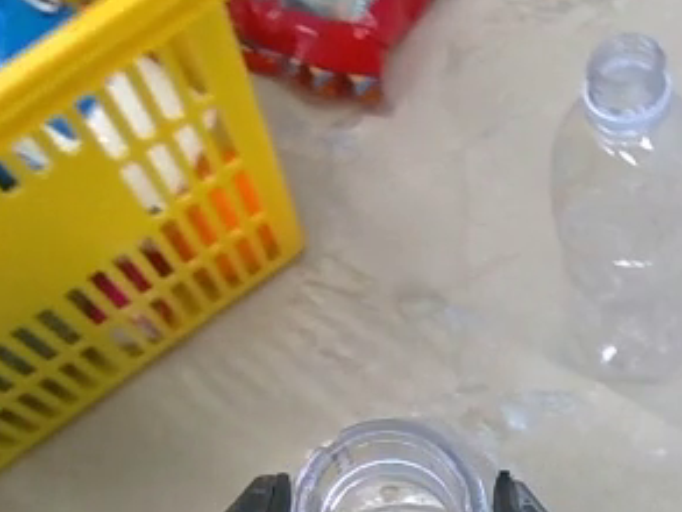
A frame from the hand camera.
Range to the spot at (545, 212)? (in cm)
Around 54.8 centimetres.
The spot at (538, 420) is how far from the camera? (in cm)
Somewhere near 48.2 centimetres.
ok so the spot at (164, 434) and the spot at (606, 313), which one is further away from the camera in this shot
The spot at (164, 434) is more distant.
need distance the spot at (538, 420) to the spot at (545, 212)
(in cm)
Straight line: 13.2 centimetres.
closer one? the spot at (61, 492) / the spot at (1, 264)
Should be the spot at (1, 264).
